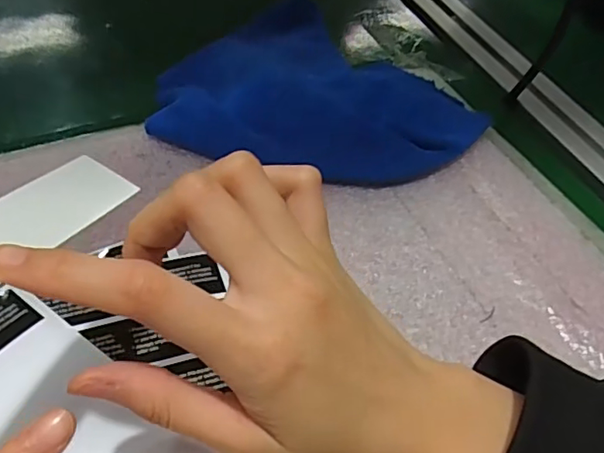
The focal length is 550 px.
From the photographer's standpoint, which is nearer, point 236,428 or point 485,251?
point 236,428

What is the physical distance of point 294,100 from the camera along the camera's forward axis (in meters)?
0.333

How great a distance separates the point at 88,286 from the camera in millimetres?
137

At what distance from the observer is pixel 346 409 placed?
0.165 meters

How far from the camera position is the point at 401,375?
18.5cm

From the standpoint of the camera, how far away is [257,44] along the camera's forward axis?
15.17 inches

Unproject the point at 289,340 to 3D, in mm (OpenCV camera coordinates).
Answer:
(-3, 32, 154)

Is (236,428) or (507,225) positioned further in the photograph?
(507,225)

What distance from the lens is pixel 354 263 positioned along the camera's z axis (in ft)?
0.962

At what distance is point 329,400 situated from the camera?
0.527 ft

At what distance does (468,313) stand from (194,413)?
16.6 cm

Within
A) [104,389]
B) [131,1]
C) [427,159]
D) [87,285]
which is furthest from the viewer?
[131,1]

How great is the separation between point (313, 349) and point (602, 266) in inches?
8.49

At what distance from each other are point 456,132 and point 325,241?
18.7cm

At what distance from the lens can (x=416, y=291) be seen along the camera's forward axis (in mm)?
285

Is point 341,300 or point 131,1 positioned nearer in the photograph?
point 341,300

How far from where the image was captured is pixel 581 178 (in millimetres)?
369

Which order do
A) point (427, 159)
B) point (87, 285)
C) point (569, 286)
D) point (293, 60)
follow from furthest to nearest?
1. point (293, 60)
2. point (427, 159)
3. point (569, 286)
4. point (87, 285)

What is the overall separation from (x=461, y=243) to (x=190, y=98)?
182mm

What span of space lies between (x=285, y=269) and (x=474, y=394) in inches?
3.27

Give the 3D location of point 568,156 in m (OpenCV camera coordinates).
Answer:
(0.177, -0.047, 0.377)

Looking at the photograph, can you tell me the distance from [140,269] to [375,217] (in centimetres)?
19.3

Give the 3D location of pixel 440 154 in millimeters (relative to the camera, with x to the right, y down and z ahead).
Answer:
(82, -43, 333)
